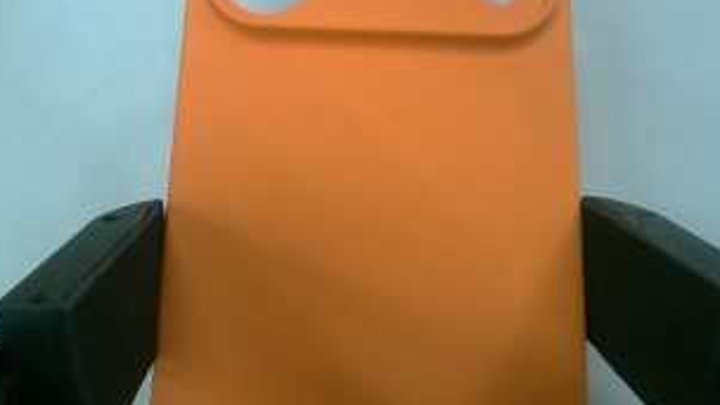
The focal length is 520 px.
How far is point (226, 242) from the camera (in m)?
0.079
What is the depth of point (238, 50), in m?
0.085
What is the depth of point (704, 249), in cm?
6.7
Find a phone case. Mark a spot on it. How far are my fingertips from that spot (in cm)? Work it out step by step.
Where the fingertips would meet: at (373, 269), depth ≈ 11.2 cm
Phone case: at (370, 375), depth ≈ 7.6 cm
Ahead = object depth − fingertip depth = 7.6 − 11.2 = -3.6 cm
Right of the fingertips ≈ -0.3 cm
Down from the fingertips ≈ 1.4 cm
Distance = √(ahead² + right² + down²) = √((-3.6)² + (-0.3)² + 1.4²) = 3.9 cm
